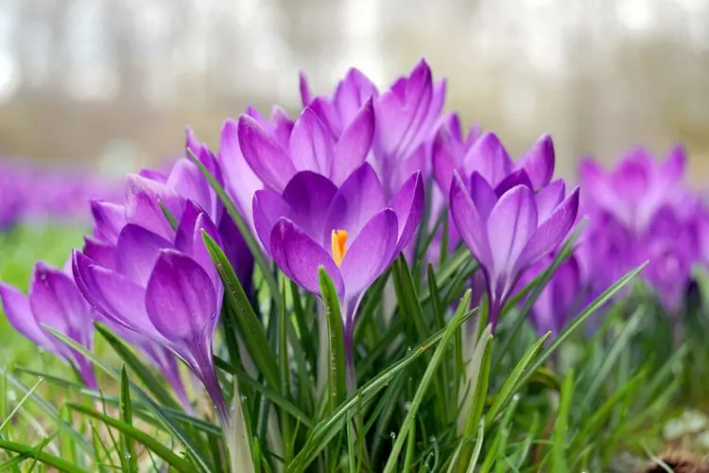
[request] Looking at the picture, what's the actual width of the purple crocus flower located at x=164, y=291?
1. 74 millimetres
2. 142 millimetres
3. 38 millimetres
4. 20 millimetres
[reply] 3
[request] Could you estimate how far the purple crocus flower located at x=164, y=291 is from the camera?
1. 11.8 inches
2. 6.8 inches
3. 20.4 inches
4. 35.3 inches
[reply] 1
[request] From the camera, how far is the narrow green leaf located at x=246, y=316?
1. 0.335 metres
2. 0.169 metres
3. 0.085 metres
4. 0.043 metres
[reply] 1
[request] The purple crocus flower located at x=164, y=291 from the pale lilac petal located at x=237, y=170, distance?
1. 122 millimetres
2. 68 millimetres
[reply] 2
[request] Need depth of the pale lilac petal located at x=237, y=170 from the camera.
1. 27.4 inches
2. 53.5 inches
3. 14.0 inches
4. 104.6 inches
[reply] 3
